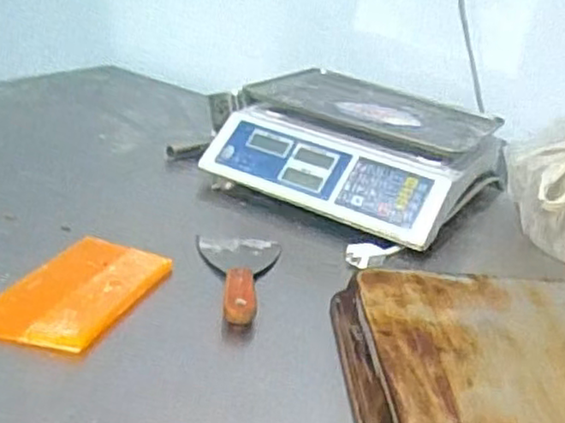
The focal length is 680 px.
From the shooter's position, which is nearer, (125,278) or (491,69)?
(125,278)

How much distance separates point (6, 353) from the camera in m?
0.57

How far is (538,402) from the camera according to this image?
0.51 meters

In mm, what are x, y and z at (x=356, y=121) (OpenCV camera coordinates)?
(104, -126, 944)

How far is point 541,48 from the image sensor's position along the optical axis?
1017 mm

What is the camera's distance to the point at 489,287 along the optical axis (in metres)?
0.67

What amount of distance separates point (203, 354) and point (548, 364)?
0.991ft

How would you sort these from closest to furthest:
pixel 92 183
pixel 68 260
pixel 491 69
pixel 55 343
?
pixel 55 343 → pixel 68 260 → pixel 92 183 → pixel 491 69

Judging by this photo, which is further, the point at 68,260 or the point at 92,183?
the point at 92,183

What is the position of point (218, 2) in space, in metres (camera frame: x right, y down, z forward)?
(-0.122, -0.407, 1.344)

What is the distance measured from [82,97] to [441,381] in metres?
0.90

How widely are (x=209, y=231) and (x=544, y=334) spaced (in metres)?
0.40

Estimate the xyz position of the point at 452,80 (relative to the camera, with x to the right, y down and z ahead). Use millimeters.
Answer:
(277, -214, 1082)

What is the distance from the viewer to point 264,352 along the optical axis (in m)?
0.62

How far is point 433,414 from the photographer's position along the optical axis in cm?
48.3

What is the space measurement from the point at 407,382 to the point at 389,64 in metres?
0.75

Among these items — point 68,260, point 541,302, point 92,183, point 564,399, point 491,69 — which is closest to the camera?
point 564,399

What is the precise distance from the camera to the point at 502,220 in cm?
95.5

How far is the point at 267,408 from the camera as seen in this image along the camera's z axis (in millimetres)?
556

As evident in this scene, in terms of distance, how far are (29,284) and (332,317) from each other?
291 millimetres

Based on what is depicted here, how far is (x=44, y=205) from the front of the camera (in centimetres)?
83.5

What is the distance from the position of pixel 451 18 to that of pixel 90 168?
22.97 inches

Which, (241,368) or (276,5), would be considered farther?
(276,5)
